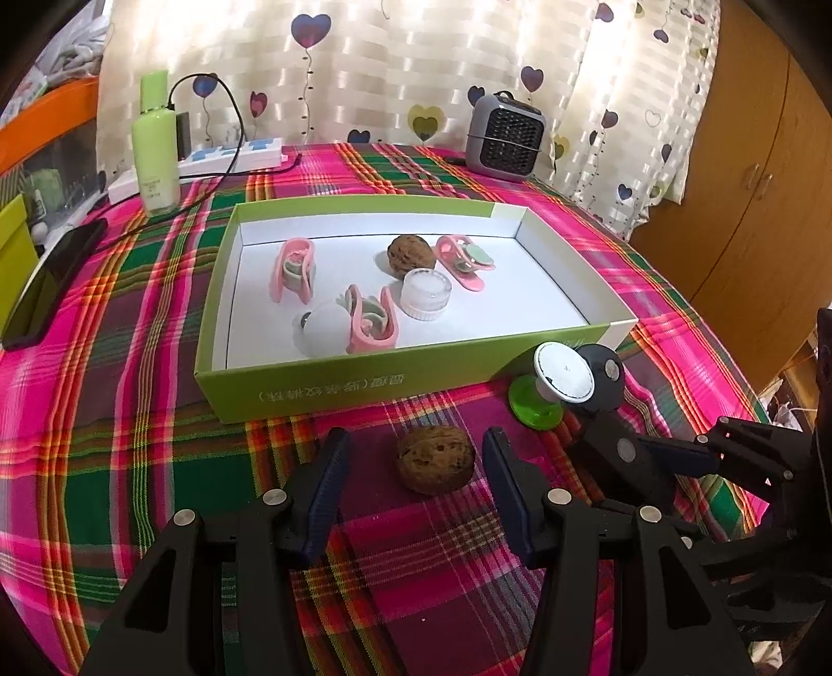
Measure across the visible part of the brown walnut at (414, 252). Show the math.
True size: about 2.8 cm
Edges: (388, 262), (430, 247)
Apparent size = sqrt((430 - 388)^2 + (262 - 247)^2) = 45 px
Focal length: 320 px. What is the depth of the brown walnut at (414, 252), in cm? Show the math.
Distance = focal length * true size / apparent size = 320 * 2.8 / 45 = 19.9 cm
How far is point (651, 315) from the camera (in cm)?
25.5
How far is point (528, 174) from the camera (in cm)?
42.4
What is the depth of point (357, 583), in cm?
9.1
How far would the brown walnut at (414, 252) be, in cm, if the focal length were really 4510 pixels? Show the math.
Distance = focal length * true size / apparent size = 4510 * 2.8 / 45 = 280.6 cm
